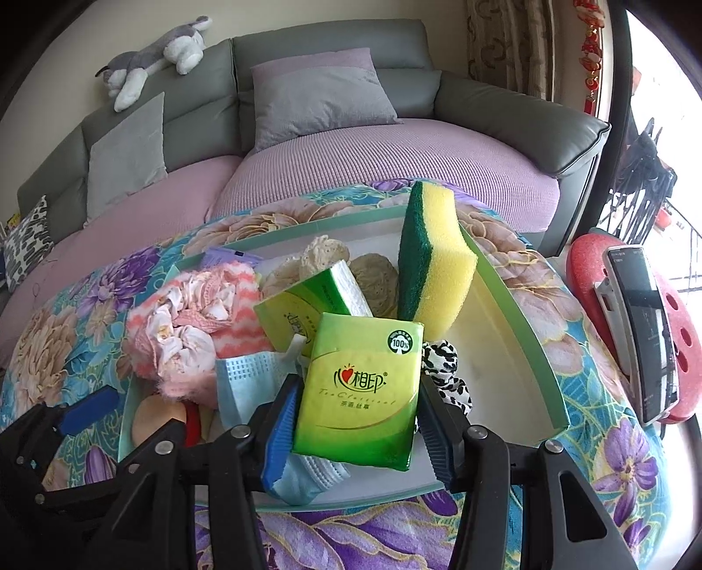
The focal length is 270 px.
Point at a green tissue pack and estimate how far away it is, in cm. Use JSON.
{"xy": [362, 382], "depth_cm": 10.2}
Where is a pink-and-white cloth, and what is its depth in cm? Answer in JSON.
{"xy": [201, 319], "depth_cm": 15.1}
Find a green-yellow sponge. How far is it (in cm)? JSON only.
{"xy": [437, 264], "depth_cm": 12.4}
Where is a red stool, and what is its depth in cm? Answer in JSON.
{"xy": [583, 264], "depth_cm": 23.7}
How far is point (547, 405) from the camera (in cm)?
12.2
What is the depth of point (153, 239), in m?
0.383
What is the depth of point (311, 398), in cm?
10.1
